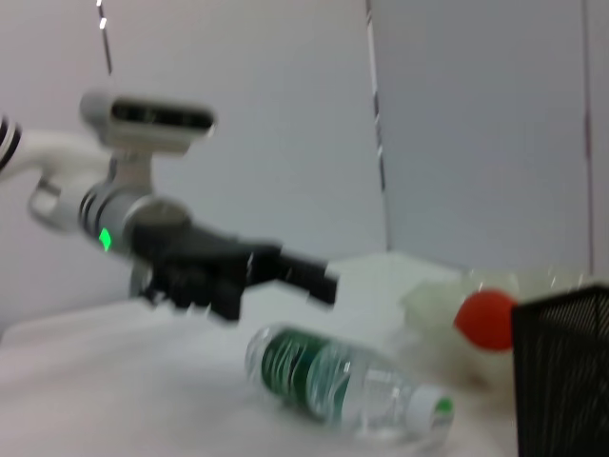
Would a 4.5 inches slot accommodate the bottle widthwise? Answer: Yes.
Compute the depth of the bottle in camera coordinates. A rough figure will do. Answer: Roughly 16 inches.
